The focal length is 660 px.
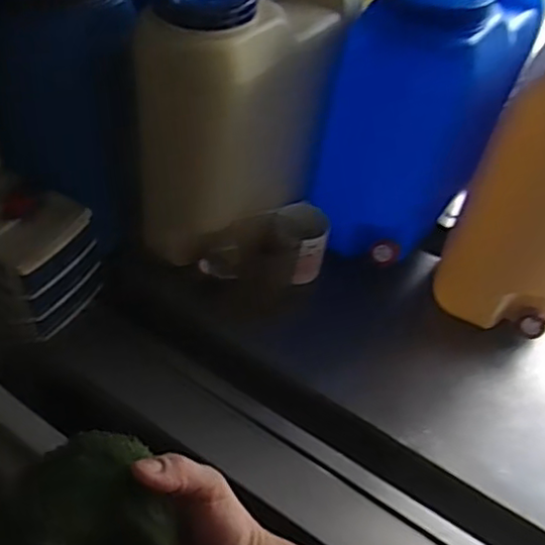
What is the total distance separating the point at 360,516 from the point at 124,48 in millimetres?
646

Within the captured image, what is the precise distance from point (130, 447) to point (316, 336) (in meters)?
0.666

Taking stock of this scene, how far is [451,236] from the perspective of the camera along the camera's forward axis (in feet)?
3.350

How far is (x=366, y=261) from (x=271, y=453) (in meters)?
0.336

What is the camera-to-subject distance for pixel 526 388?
0.971m

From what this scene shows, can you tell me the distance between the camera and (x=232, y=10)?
27.81 inches

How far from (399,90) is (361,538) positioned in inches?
22.44

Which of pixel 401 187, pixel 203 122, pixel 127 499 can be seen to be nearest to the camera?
pixel 127 499

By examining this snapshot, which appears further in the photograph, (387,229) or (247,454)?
(387,229)

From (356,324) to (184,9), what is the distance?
53.3cm

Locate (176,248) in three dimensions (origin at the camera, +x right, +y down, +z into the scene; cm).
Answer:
(-15.4, -3.7, 102.5)

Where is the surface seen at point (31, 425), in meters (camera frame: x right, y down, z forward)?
(-0.210, 0.133, 0.551)

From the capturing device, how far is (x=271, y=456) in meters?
0.887

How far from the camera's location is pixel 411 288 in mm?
1031

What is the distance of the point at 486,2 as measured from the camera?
0.789 meters

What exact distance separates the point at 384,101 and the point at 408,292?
0.296m

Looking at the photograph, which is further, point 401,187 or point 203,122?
point 401,187

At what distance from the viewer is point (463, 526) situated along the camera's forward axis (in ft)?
2.641

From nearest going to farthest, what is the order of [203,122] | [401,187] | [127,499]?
[127,499]
[203,122]
[401,187]

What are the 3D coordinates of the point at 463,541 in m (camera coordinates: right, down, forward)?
(0.218, 0.313, 0.799)

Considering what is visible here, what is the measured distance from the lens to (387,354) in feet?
3.259

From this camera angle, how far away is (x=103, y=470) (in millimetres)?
367

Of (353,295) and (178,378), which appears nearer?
(178,378)
